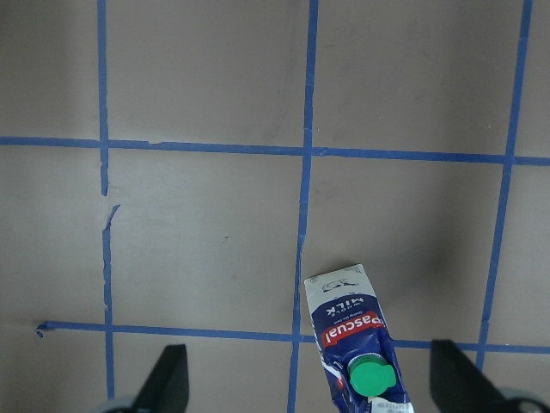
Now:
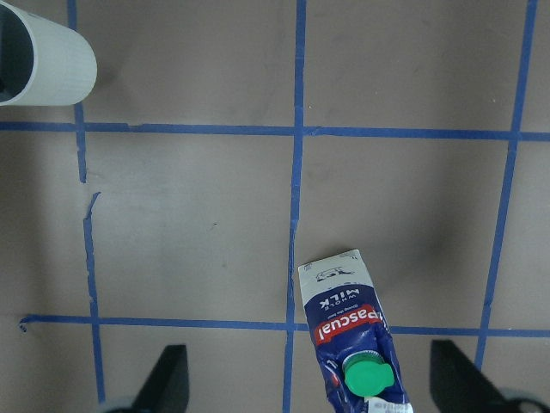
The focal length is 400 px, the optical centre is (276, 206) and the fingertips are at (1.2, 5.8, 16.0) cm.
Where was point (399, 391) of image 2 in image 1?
[400, 391]
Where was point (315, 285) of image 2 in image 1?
[322, 295]
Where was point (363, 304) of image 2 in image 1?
[368, 310]
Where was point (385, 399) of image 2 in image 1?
[387, 399]
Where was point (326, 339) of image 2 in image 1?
[332, 342]
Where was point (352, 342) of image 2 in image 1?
[357, 344]
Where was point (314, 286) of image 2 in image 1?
[321, 296]
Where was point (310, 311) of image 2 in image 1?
[317, 318]
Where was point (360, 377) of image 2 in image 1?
[365, 378]
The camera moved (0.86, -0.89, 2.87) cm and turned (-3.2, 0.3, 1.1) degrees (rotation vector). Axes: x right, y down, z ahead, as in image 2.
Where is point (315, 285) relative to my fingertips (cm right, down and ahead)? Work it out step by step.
In image 1: (322, 295)
Lens distortion: small
Corrected for the turn = (322, 295) rotated by (3.2, -0.3, -1.1) degrees = (321, 271)
Shift in y = 271 - 285 = -14 px
Pixels from centre = 271 - 206 = 65 px
Depth = (focal length * move down - pixels from centre * move ahead) / shift = (400 * (-0.89) - 65 * 2.87) / (-14) = (-356 - 186.55) / (-14) = -542.55 / (-14) = 38.8 cm
Right of the camera = (x - centre x) * depth / focal length = (315 - 276) * 38.8 / 400 = 3.8 cm
Down from the camera = (y - centre y) * depth / focal length = (285 - 206) * 38.8 / 400 = 7.7 cm
Offset = (right, down, depth) - fingertips = (3.8, 7.7, 38.8) - (1.2, 5.8, 16.0) = (2.6, 1.9, 22.8) cm
Is that point where the fingertips would close? no
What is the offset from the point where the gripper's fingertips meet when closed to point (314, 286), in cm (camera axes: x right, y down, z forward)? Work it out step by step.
In image 1: (321, 296)
Lens distortion: small
Corrected for the turn = (321, 296) rotated by (3.2, -0.3, -1.1) degrees = (320, 272)
Shift in y = 272 - 286 = -14 px
Pixels from centre = 272 - 206 = 66 px
Depth = (focal length * move down - pixels from centre * move ahead) / shift = (400 * (-0.89) - 66 * 2.87) / (-14) = (-356 - 189.42) / (-14) = -545.42 / (-14) = 39.0 cm
Right of the camera = (x - centre x) * depth / focal length = (314 - 276) * 39.0 / 400 = 3.7 cm
Down from the camera = (y - centre y) * depth / focal length = (286 - 206) * 39.0 / 400 = 7.8 cm
Offset = (right, down, depth) - fingertips = (3.7, 7.8, 39.0) - (1.2, 5.8, 16.0) = (2.5, 2.0, 23.0) cm
Is that point where the fingertips would close? no
